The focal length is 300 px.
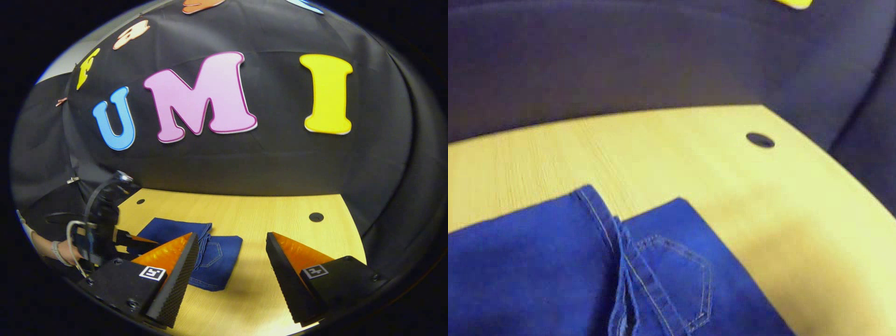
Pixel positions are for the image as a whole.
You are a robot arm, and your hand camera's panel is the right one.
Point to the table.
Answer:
(856,252)

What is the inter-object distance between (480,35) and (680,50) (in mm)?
248

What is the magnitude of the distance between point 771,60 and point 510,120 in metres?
0.419

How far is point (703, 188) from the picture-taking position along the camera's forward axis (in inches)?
14.26

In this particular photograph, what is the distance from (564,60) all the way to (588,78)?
46 millimetres

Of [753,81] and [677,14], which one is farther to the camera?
[753,81]

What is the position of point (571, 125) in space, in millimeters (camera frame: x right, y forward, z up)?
(-140, 409, 73)

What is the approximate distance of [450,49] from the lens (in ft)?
0.750

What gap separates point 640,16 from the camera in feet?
1.027

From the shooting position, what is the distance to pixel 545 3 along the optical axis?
251 mm

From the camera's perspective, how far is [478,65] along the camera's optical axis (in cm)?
26.3

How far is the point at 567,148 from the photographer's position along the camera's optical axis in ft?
1.217

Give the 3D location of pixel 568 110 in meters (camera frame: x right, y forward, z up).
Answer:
(-0.136, 0.383, 0.093)

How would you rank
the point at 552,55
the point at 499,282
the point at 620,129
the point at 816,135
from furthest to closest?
the point at 816,135
the point at 620,129
the point at 552,55
the point at 499,282

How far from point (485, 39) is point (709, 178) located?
0.325 meters

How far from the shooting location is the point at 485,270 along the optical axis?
199 millimetres

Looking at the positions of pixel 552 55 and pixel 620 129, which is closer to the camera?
pixel 552 55

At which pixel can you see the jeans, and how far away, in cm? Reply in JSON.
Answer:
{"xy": [482, 298], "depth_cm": 17.7}

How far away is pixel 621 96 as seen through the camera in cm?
40.4
